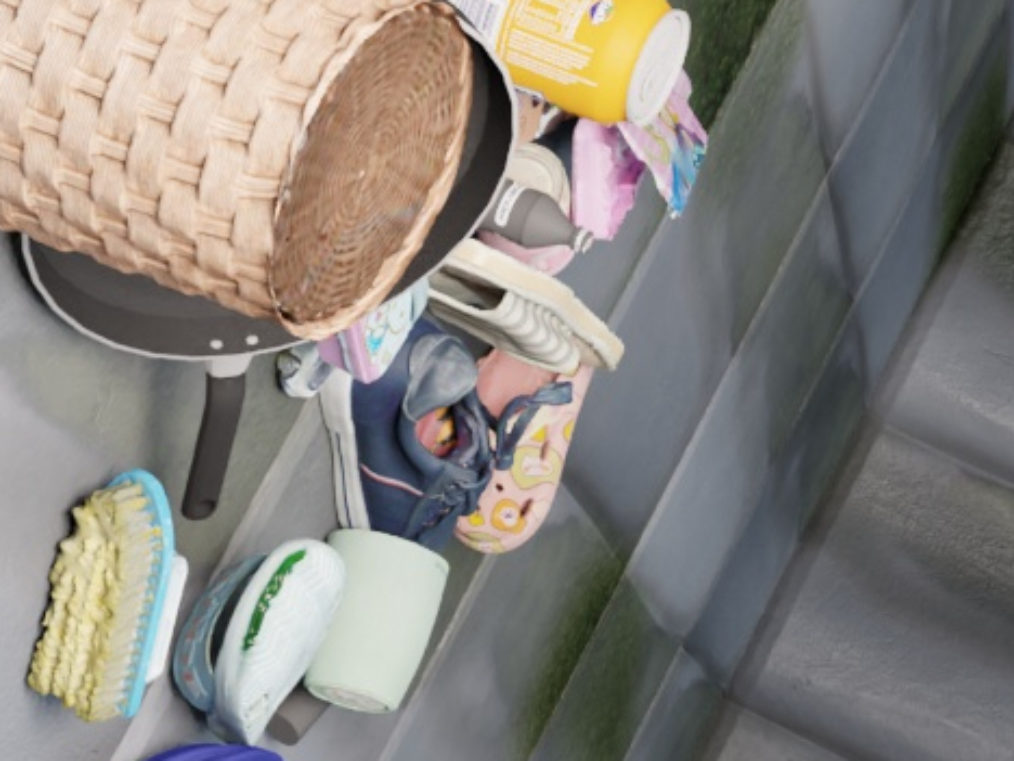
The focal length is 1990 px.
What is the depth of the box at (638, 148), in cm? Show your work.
Edges: (571, 185), (708, 135)
Real size parallel to the image plane ≈ 9.9 cm
Apparent size = sqrt((708 - 571)^2 + (185 - 135)^2) = 146 px
Depth = focal length * real size / apparent size = 1990 * 9.9 / 146 = 134.9 cm
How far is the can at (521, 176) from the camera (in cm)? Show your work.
Edges: (558, 155), (516, 260)
Real size parallel to the image plane ≈ 7.5 cm
Apparent size = sqrt((558 - 516)^2 + (260 - 155)^2) = 113 px
Depth = focal length * real size / apparent size = 1990 * 7.5 / 113 = 132.1 cm
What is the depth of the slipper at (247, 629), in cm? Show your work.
Edges: (321, 540), (198, 715)
Real size parallel to the image plane ≈ 12.9 cm
Apparent size = sqrt((321 - 198)^2 + (715 - 540)^2) = 214 px
Depth = focal length * real size / apparent size = 1990 * 12.9 / 214 = 120.0 cm
